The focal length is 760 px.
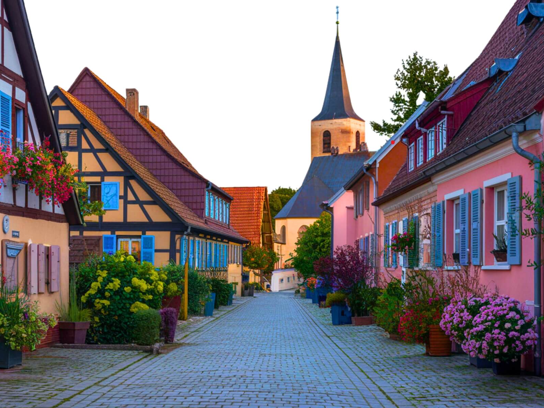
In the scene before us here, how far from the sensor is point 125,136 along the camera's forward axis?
31520mm

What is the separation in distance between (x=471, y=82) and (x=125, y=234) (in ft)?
47.1

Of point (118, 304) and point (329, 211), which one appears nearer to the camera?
point (118, 304)

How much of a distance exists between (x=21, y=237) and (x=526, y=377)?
8.50 meters

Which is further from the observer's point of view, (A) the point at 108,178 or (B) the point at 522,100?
(A) the point at 108,178

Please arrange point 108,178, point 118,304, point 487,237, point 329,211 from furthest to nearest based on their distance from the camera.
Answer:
point 329,211
point 108,178
point 118,304
point 487,237

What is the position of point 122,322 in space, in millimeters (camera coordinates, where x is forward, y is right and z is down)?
(15001, -2934, 2327)

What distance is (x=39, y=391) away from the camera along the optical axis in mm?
8944

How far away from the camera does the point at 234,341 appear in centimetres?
1620

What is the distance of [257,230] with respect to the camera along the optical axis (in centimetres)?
5408

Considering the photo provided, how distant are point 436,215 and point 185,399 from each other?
28.8 feet

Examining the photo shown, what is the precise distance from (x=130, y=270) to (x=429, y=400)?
8.45 m

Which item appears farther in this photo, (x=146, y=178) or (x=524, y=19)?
(x=146, y=178)

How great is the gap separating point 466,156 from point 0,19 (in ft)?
27.0

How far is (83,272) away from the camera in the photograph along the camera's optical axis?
51.1 ft

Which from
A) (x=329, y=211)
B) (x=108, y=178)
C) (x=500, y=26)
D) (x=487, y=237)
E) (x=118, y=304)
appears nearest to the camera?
(x=487, y=237)

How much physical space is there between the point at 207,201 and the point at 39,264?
19.6 metres

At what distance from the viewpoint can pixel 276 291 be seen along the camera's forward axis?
61.5 m

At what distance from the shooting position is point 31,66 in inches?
543

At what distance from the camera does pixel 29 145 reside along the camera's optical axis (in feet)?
43.0

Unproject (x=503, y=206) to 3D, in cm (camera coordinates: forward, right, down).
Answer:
(1207, 367, 5)

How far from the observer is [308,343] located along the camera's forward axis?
52.6 feet

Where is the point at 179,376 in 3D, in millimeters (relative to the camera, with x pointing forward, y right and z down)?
(10405, -1263, 2352)
